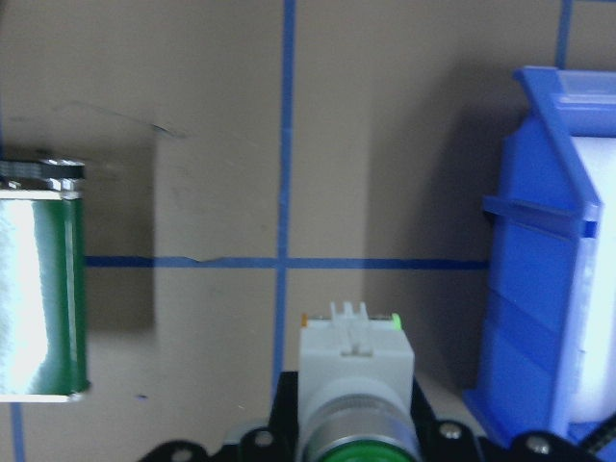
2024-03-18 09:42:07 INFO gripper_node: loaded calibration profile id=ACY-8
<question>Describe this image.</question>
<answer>A view from above shows a gripper at the bottom holding a white and green object over a beige surface marked with blue lines, with a shiny green container on the left and a blue plastic bin on the right.</answer>
<question>Which one's further back, the surface at (x=483, y=446) or the point located at (x=355, y=380)?</question>
<answer>the point located at (x=355, y=380)</answer>
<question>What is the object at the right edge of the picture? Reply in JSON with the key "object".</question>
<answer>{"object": "blue plastic bin"}</answer>
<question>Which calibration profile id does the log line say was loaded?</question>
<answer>Profile ACY-8</answer>
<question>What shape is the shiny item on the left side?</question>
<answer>It is a cylinder.</answer>
<question>In three-dimensional space, how far apart are the surface at (x=452, y=27) and the point located at (x=355, y=380)?</question>
<answer>~34.0 cm</answer>
